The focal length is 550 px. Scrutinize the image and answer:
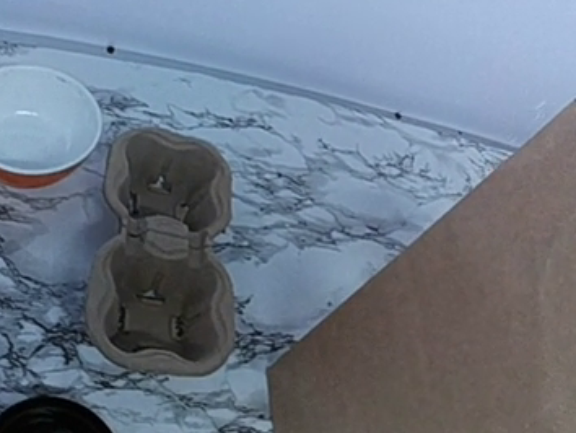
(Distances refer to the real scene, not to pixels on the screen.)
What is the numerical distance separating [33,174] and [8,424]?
6.79 inches

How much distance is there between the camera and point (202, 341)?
0.382m

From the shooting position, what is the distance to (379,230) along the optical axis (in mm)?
589

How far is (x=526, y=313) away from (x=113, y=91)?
1.473 feet

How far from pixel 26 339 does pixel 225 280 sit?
0.497ft

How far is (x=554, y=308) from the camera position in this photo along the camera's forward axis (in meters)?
0.197

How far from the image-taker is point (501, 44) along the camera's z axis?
70.1cm

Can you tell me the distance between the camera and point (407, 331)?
0.281 m

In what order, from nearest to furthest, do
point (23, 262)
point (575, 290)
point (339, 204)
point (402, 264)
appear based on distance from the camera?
point (575, 290)
point (402, 264)
point (23, 262)
point (339, 204)

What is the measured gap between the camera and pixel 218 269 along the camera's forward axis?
0.404m

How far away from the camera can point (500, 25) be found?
0.673 metres

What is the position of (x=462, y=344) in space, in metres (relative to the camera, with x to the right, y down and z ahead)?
(0.080, 0.059, 0.240)

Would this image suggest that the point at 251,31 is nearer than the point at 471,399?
No

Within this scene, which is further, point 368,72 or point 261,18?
point 368,72

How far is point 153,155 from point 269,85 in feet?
0.781

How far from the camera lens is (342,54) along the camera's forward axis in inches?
26.47

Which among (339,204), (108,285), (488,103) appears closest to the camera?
(108,285)

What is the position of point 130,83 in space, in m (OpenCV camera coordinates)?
(-0.163, -0.137, 0.543)

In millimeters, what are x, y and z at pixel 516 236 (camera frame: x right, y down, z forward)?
(99, 9, 224)

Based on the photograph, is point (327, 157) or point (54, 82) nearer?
point (54, 82)

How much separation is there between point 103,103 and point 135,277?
20.4cm

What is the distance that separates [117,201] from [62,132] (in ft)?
0.303

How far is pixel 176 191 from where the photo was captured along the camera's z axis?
18.84 inches
